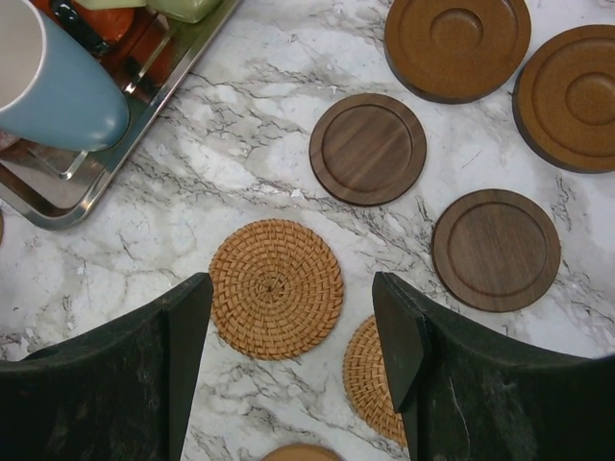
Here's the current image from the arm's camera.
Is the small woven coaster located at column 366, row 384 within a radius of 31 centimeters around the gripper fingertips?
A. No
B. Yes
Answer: B
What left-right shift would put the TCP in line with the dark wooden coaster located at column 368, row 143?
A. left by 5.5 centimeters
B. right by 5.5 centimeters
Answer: B
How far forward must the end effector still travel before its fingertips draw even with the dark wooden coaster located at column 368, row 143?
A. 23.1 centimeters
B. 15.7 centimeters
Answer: B
